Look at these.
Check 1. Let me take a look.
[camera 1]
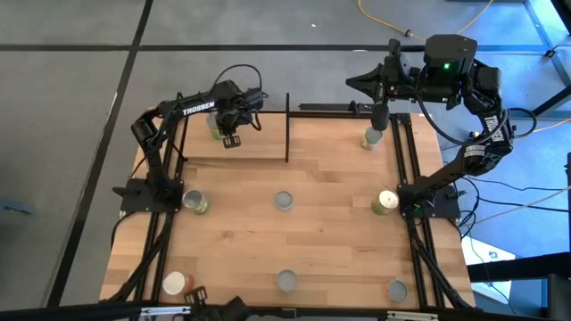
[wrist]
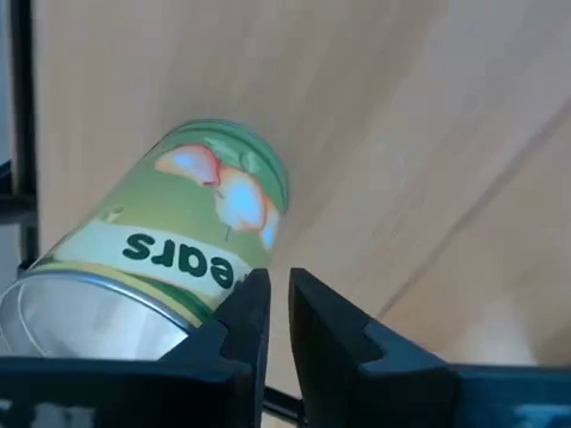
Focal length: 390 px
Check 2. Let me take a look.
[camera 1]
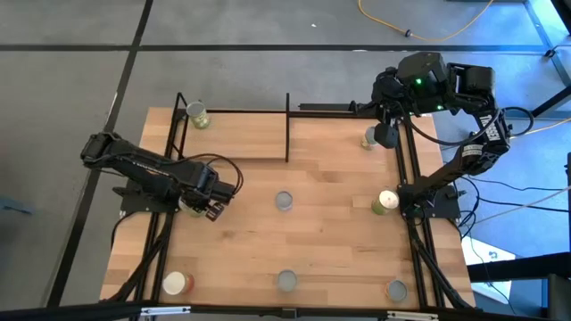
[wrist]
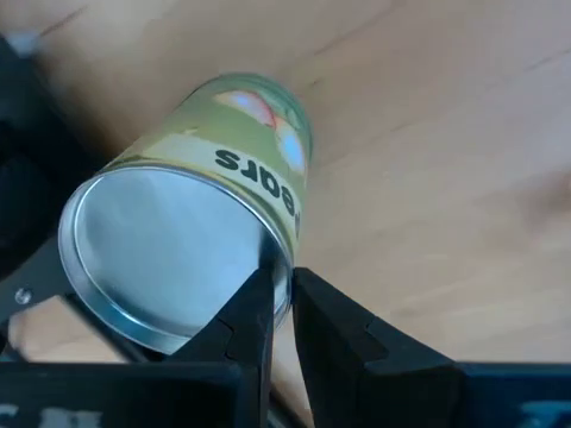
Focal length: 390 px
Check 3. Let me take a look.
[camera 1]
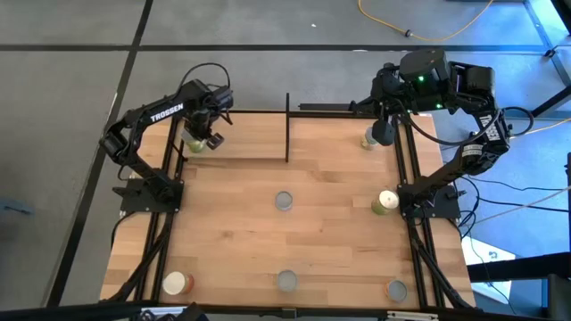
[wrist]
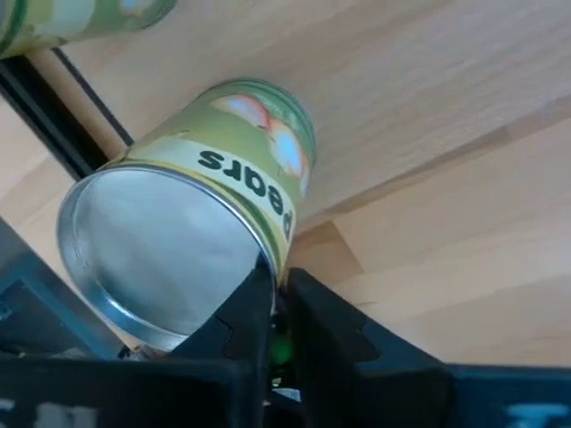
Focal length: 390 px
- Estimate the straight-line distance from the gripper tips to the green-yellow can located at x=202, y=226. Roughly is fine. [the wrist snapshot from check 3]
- approx 3 centimetres
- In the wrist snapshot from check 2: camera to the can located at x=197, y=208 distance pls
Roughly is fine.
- About 11 centimetres from the camera.
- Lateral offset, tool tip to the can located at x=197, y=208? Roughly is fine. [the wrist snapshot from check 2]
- Estimate: 2 centimetres to the left.
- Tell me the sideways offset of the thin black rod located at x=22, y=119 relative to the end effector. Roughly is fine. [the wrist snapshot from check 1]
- That's 13 centimetres to the left.
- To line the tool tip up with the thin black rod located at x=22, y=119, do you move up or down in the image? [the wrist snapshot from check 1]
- Looks like up.
